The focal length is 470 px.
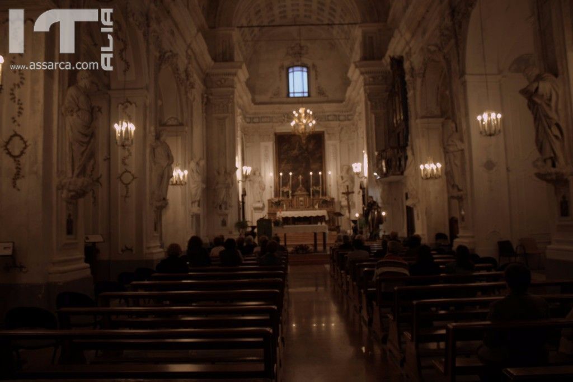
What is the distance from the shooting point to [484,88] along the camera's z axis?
11.0m

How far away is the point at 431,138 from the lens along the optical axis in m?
15.2

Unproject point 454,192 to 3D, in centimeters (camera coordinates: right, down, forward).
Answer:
(407, 4, 1139)

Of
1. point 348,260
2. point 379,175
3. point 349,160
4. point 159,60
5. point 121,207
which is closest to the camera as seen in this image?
point 348,260

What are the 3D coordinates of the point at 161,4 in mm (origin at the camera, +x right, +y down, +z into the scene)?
(-3373, -5063, 12758)

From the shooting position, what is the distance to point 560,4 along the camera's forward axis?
23.5ft

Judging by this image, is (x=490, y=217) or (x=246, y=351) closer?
(x=246, y=351)

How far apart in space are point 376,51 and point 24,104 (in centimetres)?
1682

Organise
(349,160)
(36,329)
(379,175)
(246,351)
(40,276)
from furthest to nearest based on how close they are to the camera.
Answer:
(349,160) > (379,175) > (40,276) > (246,351) > (36,329)

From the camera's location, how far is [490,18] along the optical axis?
10.5 metres

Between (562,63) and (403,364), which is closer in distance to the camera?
(403,364)

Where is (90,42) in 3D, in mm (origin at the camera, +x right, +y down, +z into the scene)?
(-4577, -3461, 10992)

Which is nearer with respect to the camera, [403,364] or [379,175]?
[403,364]

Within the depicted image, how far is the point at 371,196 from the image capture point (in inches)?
803

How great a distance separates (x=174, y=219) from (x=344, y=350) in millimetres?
10375

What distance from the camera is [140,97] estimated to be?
10.8m

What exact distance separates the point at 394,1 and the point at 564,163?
12.9 metres

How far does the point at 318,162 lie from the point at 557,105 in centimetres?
2101

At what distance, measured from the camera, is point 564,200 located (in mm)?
7359

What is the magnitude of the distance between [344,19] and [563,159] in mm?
18334

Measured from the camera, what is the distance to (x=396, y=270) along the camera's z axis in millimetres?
5707

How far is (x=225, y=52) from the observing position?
2055cm

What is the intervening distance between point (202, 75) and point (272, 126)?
8.81 m
